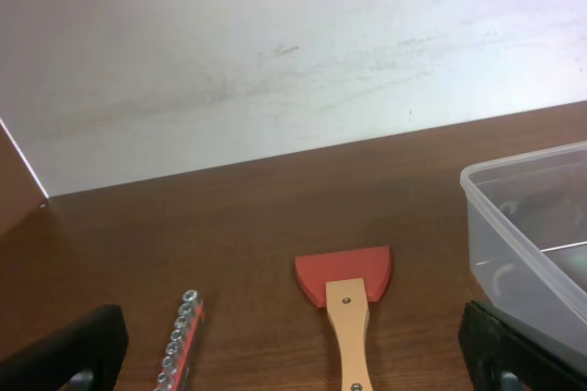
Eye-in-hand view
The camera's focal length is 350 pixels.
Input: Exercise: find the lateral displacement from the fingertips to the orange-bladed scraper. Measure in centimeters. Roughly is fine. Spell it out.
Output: right five centimetres
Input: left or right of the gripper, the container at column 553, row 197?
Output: right
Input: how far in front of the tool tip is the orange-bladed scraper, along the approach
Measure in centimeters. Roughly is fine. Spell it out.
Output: nineteen centimetres
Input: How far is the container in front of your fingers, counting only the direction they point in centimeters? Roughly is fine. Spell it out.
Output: nineteen centimetres
